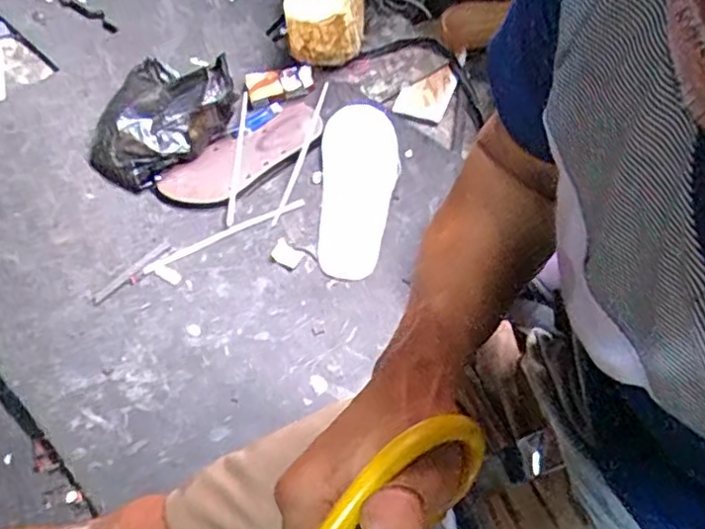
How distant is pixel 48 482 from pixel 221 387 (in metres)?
0.203

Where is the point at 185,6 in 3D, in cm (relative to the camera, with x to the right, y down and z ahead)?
(-25.7, -39.7, 99.5)

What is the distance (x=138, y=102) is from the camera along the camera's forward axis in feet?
2.876

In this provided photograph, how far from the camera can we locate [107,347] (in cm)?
76.5

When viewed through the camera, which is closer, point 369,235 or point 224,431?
point 224,431

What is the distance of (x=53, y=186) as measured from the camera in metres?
0.878

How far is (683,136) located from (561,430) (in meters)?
0.256

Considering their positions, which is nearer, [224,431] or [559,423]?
[559,423]

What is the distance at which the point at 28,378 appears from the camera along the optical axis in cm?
72.4

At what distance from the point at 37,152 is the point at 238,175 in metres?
0.283

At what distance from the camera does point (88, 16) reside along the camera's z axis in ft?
3.363

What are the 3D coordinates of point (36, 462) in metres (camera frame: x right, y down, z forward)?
(-0.339, 0.212, 0.695)

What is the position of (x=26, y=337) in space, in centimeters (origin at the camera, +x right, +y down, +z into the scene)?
(-37.9, 8.5, 75.2)

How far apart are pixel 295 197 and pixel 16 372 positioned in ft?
1.305

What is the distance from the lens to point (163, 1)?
1.001 metres

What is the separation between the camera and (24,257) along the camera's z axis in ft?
2.656

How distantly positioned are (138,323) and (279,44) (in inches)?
19.27

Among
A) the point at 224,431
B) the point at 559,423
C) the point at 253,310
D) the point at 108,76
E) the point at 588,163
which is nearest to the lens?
the point at 588,163

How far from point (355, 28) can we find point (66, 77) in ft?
1.417

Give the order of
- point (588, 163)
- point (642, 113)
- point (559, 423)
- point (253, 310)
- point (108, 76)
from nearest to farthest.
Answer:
1. point (642, 113)
2. point (588, 163)
3. point (559, 423)
4. point (253, 310)
5. point (108, 76)

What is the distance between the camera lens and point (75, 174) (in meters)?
0.895

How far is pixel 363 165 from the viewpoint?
0.882m

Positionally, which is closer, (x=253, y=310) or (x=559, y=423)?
(x=559, y=423)
